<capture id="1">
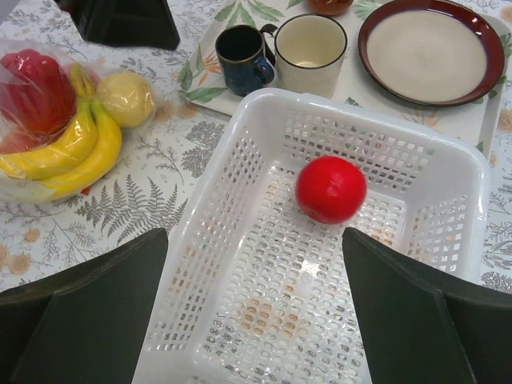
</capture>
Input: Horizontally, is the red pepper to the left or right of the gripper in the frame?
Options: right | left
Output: left
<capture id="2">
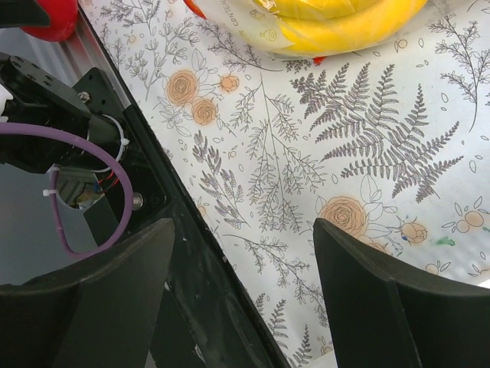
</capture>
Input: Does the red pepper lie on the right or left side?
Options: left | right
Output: left
